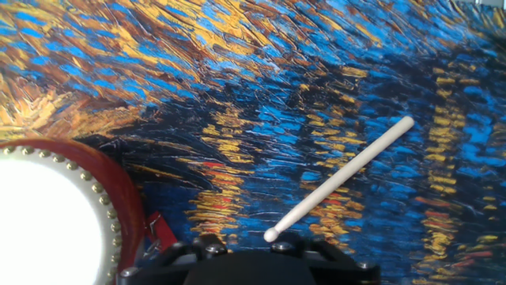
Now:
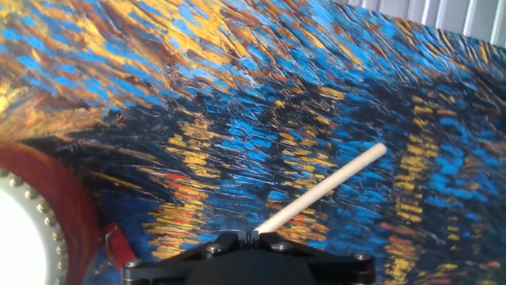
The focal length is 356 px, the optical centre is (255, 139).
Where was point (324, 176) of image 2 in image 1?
[354, 154]
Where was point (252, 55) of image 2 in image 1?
[274, 43]
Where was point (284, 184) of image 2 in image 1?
[316, 165]
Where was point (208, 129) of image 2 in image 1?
[238, 116]
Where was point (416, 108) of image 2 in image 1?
[438, 79]
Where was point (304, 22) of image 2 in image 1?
[320, 7]
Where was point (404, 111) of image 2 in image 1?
[426, 83]
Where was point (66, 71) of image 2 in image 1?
[105, 74]
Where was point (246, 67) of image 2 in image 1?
[269, 55]
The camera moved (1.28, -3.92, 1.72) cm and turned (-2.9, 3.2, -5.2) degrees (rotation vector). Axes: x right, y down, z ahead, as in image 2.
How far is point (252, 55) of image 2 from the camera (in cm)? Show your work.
Match in image 1: (274, 43)
Lens distortion: small
With the camera's turn undone = (274, 43) rotated by (2.9, -3.2, 5.2) degrees = (264, 25)
Parallax in y = 25 - 55 = -30 px
Pixels from centre = 25 - 139 = -114 px
Depth = (focal length * move down - pixels from centre * move ahead) / parallax = (356 * (-3.92) - (-114) * 1.72) / (-30) = (-1395.52 - (-196.08)) / (-30) = -1199.44 / (-30) = 40.0 cm
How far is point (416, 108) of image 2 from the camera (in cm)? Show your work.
Match in image 1: (438, 79)
Lens distortion: small
With the camera's turn undone = (438, 79) rotated by (2.9, -3.2, 5.2) degrees = (420, 78)
Parallax in y = 78 - 108 = -30 px
Pixels from centre = 78 - 139 = -61 px
Depth = (focal length * move down - pixels from centre * move ahead) / parallax = (356 * (-3.92) - (-61) * 1.72) / (-30) = (-1395.52 - (-104.92)) / (-30) = -1290.6 / (-30) = 43.0 cm
